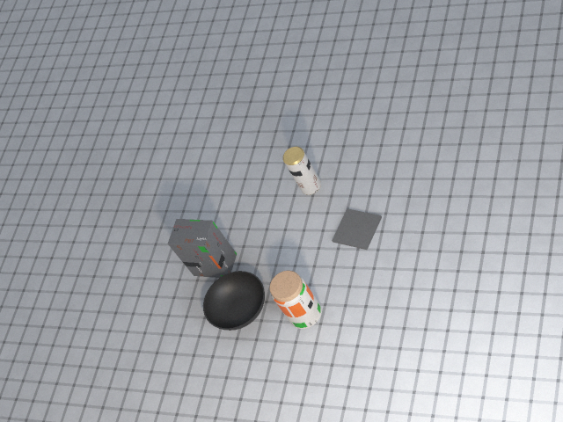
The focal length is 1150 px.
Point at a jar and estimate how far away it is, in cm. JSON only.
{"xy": [295, 299], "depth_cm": 246.5}
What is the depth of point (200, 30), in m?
3.215
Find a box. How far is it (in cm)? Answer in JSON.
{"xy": [202, 248], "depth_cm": 260.7}
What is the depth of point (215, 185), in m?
2.884
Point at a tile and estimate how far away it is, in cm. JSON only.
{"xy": [356, 229], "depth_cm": 265.3}
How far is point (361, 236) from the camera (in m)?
2.638
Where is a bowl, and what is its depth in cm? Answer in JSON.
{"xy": [234, 301], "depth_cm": 266.6}
